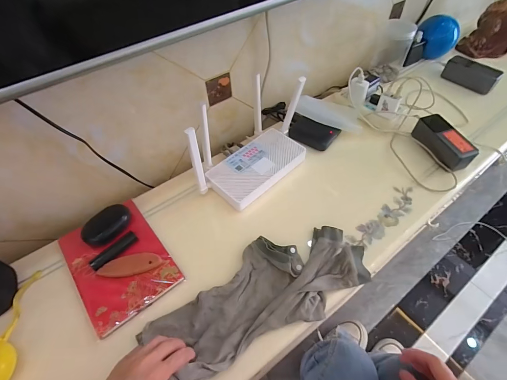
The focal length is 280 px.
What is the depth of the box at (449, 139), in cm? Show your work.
Edge pixels: (419, 119), (469, 164)
Actual size: about 14.9 cm
Apparent size = sqrt((469 - 419)^2 + (164 - 119)^2) = 67 px
Distance from the camera = focal length * actual size / apparent size = 280 * 14.9 / 67 = 62.3 cm
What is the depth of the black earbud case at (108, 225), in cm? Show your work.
Edge pixels: (84, 242), (128, 208)
Actual size: about 10.1 cm
Apparent size = sqrt((128 - 84)^2 + (242 - 208)^2) = 56 px
Distance from the camera = focal length * actual size / apparent size = 280 * 10.1 / 56 = 50.5 cm
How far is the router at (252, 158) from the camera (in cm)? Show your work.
Edge pixels: (256, 74), (256, 199)
Actual size: about 24.4 cm
Apparent size = 199 - 74 = 125 px
Distance from the camera = focal length * actual size / apparent size = 280 * 24.4 / 125 = 54.7 cm
